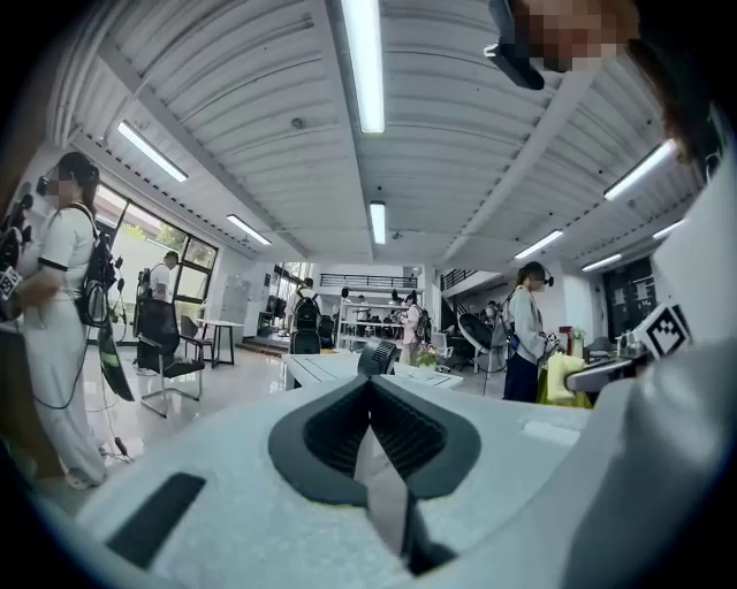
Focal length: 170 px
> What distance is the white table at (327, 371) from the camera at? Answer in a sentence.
The white table at (327, 371) is at a depth of 0.73 meters.
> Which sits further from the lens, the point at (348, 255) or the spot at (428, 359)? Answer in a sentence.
Of the spot at (428, 359) and the point at (348, 255), the one farther from the camera is the point at (348, 255).
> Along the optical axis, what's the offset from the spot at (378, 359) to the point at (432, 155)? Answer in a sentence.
Subtracting the depth of the spot at (378, 359) from that of the point at (432, 155) gives 1.13 meters.
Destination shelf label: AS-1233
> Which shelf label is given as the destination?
The destination shelf label is AS-1233.
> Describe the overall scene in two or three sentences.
A wide fisheye view shows a bright indoor workspace with large windows on the left and several people standing around, some wearing backpacks and headsets. Black chairs and tables are spread across a shiny floor. Dark gripper jaws are in the foreground, close to the camera.
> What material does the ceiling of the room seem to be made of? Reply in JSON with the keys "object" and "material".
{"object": "ceiling", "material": "metal"}
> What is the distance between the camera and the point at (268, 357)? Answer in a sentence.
Seen from the camera, the point at (268, 357) lies at a depth of 3.59 meters.
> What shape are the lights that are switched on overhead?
Long, narrow rectangles
